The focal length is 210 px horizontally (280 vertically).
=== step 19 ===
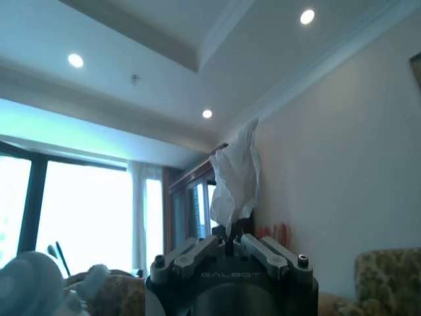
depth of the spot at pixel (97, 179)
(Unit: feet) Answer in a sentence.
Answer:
The depth is 11.2ft.
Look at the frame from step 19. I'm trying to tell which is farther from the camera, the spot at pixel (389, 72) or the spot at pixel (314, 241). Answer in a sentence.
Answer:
It would be the spot at pixel (314, 241).
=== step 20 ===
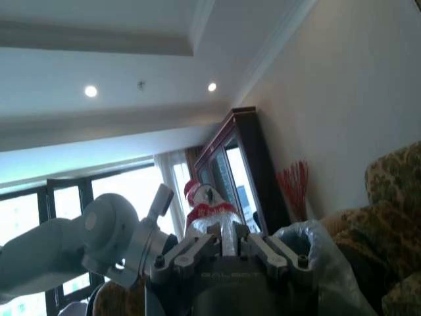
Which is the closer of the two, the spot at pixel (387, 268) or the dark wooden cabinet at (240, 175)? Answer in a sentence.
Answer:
The spot at pixel (387, 268) is closer to the camera.
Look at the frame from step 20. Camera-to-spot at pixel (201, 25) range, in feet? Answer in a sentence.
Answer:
The depth is 7.3ft.
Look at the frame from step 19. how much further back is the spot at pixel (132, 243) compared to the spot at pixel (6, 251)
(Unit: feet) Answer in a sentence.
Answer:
The gap is 3.0ft.
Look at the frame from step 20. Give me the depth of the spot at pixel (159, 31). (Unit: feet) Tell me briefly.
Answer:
Looks like 7.2ft.
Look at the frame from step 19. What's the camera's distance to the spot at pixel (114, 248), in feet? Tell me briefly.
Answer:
Estimated at 11.0ft.
